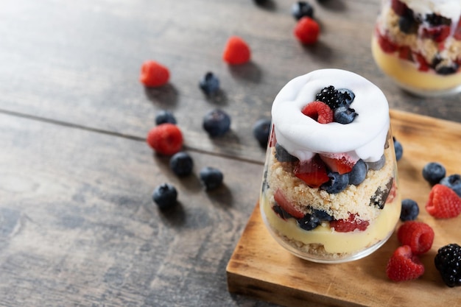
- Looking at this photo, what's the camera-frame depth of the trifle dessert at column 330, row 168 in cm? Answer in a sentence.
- Looking through the camera, the trifle dessert at column 330, row 168 is about 49.0 centimeters away.
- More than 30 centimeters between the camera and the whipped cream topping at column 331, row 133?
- yes
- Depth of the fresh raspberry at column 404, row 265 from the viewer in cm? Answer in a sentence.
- The fresh raspberry at column 404, row 265 lies at roughly 52.8 centimeters from the camera.
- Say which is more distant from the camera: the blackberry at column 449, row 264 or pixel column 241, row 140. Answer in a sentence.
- Measured from the camera, the farther of the blackberry at column 449, row 264 and pixel column 241, row 140 is pixel column 241, row 140.
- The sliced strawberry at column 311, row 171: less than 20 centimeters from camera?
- no
